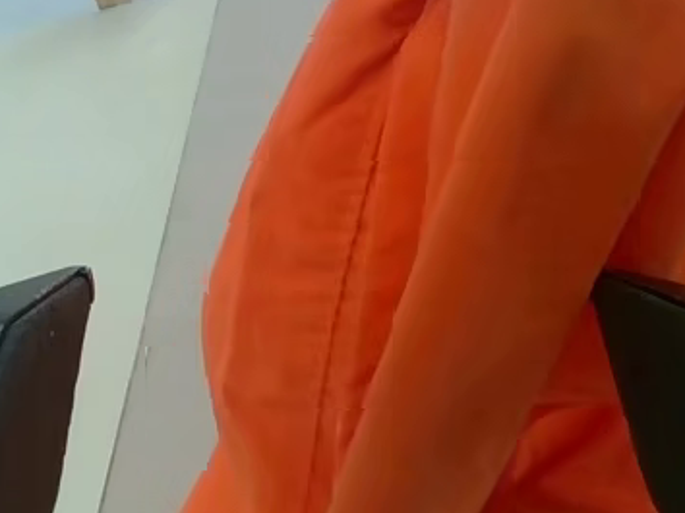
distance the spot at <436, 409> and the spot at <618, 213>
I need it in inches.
Approx. 1.3in.
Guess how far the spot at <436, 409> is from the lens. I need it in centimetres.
Approx. 10.2cm.
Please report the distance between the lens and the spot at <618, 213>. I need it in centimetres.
Approx. 9.5cm.
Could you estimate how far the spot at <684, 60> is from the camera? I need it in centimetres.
Approx. 9.2cm.
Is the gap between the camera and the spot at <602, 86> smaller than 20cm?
Yes.
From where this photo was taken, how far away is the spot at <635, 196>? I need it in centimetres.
Approx. 9.5cm.
